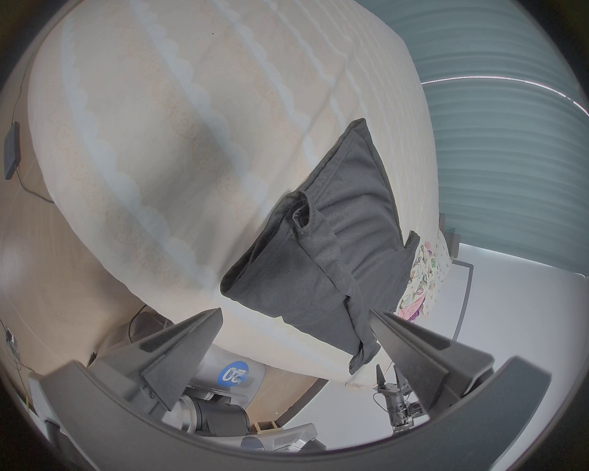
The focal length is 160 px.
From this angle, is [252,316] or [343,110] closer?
[252,316]

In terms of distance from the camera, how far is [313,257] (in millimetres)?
174

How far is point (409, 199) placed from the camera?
1.317 feet

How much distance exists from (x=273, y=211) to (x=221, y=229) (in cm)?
4.8

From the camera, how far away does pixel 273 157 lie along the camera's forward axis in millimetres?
130

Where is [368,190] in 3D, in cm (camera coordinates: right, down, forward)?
(11.2, -6.8, 22.3)

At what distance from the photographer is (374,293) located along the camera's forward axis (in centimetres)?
32.0

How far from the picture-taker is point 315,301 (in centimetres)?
19.1

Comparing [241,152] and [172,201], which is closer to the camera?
[172,201]

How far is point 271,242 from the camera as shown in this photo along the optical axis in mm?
136

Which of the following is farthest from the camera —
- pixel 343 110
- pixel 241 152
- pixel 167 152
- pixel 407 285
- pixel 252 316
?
pixel 407 285

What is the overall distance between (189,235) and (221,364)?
15.68 inches

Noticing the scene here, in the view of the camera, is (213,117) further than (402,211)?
No

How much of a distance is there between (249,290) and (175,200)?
0.305ft

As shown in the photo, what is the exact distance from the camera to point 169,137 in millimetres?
79

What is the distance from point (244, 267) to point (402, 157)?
1.414 ft

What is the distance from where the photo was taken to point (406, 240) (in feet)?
1.449

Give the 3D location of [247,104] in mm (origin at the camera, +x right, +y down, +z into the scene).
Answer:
(-38, -108, 105)

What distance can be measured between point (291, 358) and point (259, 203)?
22.8cm

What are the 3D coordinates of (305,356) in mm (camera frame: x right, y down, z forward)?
(19, 196, 221)

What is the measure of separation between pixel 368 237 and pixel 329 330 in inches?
6.50

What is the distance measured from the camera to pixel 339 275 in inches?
8.20

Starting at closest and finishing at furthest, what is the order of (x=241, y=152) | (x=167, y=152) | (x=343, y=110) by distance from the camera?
(x=167, y=152) → (x=241, y=152) → (x=343, y=110)
